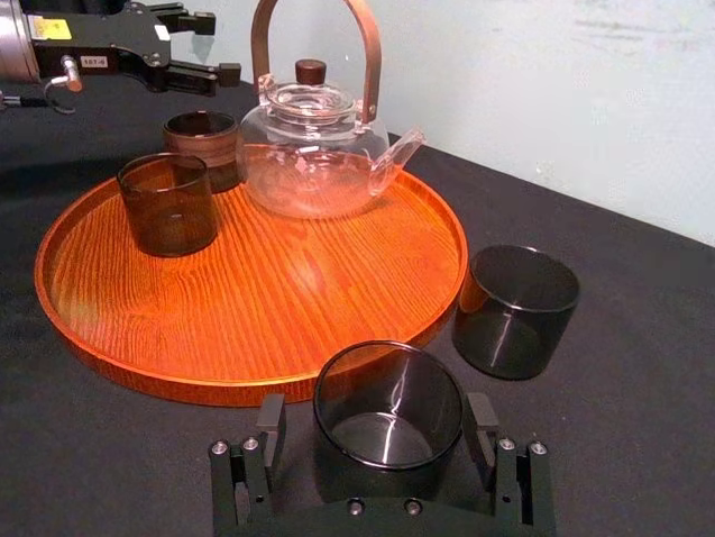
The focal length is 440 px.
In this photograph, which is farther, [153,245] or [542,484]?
[153,245]

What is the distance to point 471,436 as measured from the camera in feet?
0.531

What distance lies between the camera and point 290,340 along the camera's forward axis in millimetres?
285

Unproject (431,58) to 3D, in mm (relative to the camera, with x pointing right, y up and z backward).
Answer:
(88, 250, -528)

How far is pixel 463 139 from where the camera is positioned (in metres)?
0.549

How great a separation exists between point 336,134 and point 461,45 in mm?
232

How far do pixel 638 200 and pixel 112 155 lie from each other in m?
0.567

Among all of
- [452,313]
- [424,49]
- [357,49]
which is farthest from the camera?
[357,49]

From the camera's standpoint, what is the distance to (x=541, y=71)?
17.93 inches

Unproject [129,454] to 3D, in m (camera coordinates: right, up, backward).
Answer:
(-0.115, -0.094, -0.221)

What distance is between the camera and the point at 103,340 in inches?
10.77

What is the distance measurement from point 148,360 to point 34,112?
0.512 m

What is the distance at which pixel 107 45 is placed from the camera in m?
0.344

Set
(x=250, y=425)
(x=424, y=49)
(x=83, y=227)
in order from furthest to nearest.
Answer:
1. (x=424, y=49)
2. (x=83, y=227)
3. (x=250, y=425)

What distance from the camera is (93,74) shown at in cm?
35.1

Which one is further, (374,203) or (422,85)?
(422,85)

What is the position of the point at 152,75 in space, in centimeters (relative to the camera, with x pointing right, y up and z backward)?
(-16.3, 15.3, -35.2)

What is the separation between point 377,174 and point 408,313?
0.134 m

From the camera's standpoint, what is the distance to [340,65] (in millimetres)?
620

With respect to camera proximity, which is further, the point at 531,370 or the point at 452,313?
the point at 452,313

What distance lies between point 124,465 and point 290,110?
0.282 meters

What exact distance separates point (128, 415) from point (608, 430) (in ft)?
0.880

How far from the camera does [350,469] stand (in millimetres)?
169
